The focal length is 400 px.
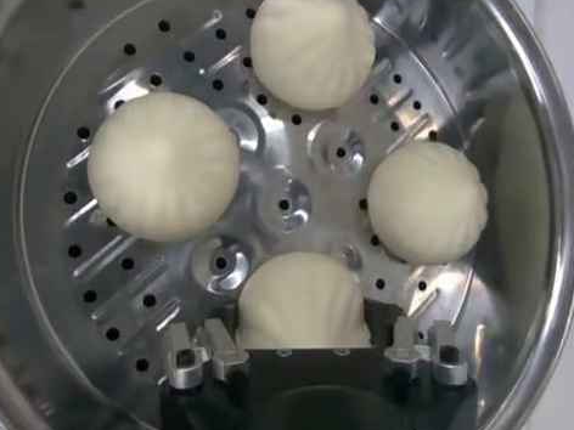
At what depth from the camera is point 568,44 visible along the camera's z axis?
0.47 m

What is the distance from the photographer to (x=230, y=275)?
22.6cm

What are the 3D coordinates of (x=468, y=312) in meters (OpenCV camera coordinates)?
(0.114, 0.062, 0.252)

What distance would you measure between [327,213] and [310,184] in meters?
0.02

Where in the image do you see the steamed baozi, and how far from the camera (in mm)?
(303,303), 227 mm

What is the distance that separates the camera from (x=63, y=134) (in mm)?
209

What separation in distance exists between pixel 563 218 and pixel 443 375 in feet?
0.42

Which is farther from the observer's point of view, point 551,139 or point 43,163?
point 551,139

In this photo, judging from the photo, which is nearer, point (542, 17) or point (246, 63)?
point (246, 63)

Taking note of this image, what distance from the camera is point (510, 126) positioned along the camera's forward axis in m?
0.24

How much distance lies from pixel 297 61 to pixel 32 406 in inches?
7.30

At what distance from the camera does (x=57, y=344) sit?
19.4 cm

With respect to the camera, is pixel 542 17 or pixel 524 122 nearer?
pixel 524 122

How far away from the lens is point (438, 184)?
0.22 meters

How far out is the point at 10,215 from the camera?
0.610ft

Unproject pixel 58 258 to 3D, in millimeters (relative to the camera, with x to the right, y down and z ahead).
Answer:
(-115, 22, 201)

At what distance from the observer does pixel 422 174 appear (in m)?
0.22
